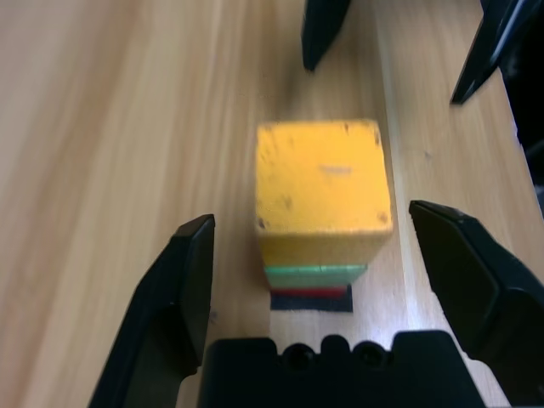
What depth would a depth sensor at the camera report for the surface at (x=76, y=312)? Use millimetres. Depth: 206mm.
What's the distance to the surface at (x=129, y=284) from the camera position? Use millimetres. Estimated at 212mm.
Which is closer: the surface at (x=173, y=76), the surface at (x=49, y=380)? The surface at (x=49, y=380) is the nearer one.
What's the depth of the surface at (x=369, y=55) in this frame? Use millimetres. Approximately 276mm.
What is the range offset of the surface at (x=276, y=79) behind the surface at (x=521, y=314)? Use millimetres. 200mm, approximately.
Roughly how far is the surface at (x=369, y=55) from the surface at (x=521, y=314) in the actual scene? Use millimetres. I get 255mm.
